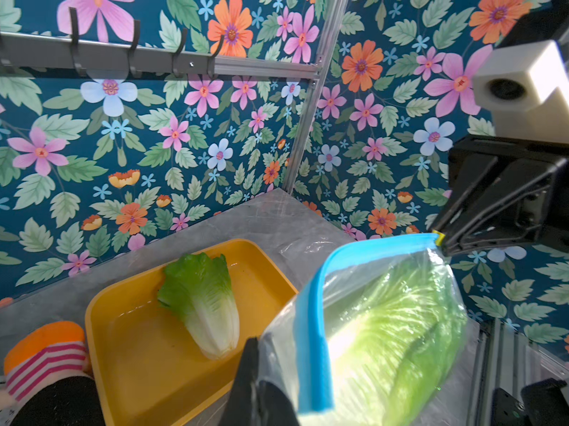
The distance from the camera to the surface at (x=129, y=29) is 0.36 m.
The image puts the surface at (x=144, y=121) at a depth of 0.45 m.
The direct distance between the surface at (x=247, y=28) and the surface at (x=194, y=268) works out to 0.49 m.
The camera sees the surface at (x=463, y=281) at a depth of 0.70 m.
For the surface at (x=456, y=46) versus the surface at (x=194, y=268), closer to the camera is the surface at (x=194, y=268).
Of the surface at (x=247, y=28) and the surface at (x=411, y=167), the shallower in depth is the surface at (x=247, y=28).
